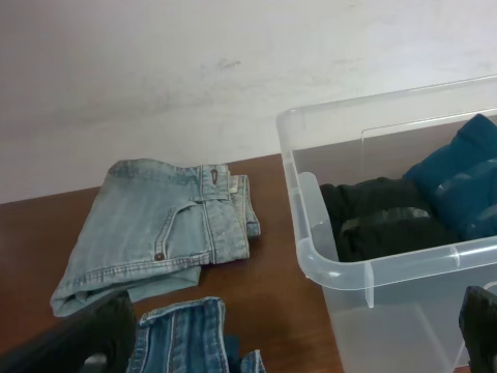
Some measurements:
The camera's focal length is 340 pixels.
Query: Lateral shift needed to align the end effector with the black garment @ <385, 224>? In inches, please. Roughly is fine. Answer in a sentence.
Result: Laterally, the black garment @ <385, 224> lies away from the gripper tips by 3 inches right.
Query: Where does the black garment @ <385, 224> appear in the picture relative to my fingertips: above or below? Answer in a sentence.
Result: In the picture, the black garment @ <385, 224> is above the fingertips.
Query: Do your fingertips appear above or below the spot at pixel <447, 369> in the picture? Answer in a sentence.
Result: The fingertips appear above the spot at pixel <447, 369> in the picture.
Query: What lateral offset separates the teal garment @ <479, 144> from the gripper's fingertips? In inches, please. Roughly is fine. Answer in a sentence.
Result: The side-to-side move that centers the gripper on the teal garment @ <479, 144> is 8 inches right.
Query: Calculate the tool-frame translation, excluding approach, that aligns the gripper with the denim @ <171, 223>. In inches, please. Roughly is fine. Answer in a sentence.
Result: Aligning the claw with the denim @ <171, 223> in the tool frame takes 6 inches left and 5 inches down.
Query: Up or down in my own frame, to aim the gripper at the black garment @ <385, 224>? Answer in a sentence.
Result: For pointing at the black garment @ <385, 224>, the required vertical shift in the tool frame is down.
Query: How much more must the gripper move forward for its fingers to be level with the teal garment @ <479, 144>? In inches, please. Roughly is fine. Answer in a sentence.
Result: Depth-wise, along the approach, the teal garment @ <479, 144> lies in front of the fingers by 11 inches.
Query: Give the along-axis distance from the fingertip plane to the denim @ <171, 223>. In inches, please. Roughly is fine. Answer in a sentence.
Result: Projected onto the approach axis, the distance from the fingertips to the denim @ <171, 223> comes to 10 inches.
